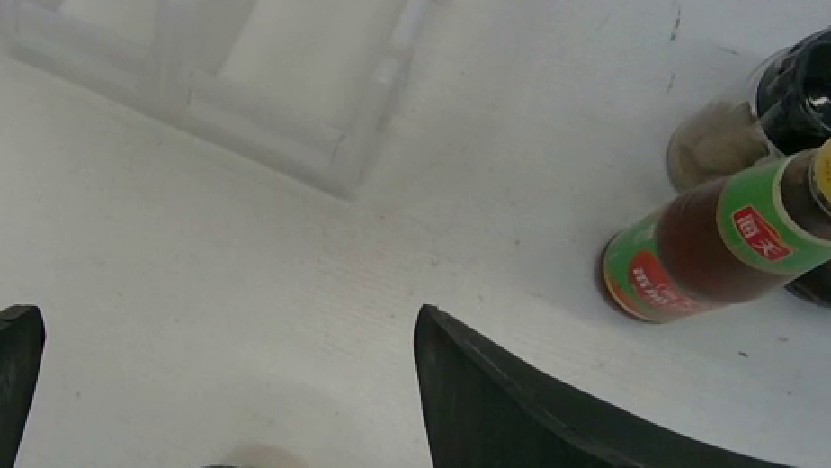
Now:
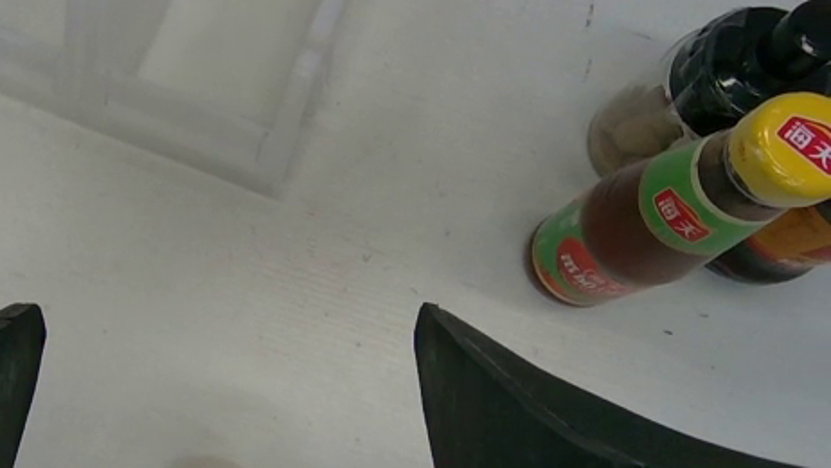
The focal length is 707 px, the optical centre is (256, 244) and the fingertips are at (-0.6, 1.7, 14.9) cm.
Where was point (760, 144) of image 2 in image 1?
out of view
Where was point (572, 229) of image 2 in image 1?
[647, 243]
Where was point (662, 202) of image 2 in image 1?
[742, 219]
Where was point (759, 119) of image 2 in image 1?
out of view
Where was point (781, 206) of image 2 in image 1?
out of view
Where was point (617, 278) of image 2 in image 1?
[691, 294]
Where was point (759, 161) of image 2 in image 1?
out of view
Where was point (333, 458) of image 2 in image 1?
[392, 456]
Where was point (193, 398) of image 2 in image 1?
[259, 390]
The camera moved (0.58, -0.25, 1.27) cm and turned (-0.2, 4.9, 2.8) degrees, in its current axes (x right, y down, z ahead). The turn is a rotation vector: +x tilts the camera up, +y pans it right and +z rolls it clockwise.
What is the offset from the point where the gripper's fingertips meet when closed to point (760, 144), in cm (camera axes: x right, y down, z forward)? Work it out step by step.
Match in image 1: out of view, so can't triangulate
Depth by eye ≈ 20.4 cm
Right of the camera ≈ 14.8 cm
Down from the camera ≈ -2.9 cm
Offset = (right, down, depth) − fingertips = (14.8, -2.9, 20.4) − (-0.6, 1.7, 14.9) = (15.4, -4.6, 5.5) cm
If I closed now, would that point be between the fingertips? no
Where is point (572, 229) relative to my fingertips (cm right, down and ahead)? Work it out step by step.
Match in image 1: (647, 243)
Lens distortion: small
Corrected for the turn = (647, 243) rotated by (0.2, -4.9, -2.8) degrees = (571, 224)
Shift in y = 224 − 229 = -5 px, too small to triangulate
Depth by eye ≈ 31.7 cm
Right of the camera = (x − centre x) × depth ÷ focal length = (572 − 256) × 31.7 ÷ 707 = 14.2 cm
Down from the camera = (y − centre y) × depth ÷ focal length = (229 − 244) × 31.7 ÷ 707 = -0.7 cm
Offset = (right, down, depth) − fingertips = (14.2, -0.7, 31.7) − (-0.6, 1.7, 14.9) = (14.8, -2.4, 16.8) cm
If I closed now, would that point be between the fingertips? no
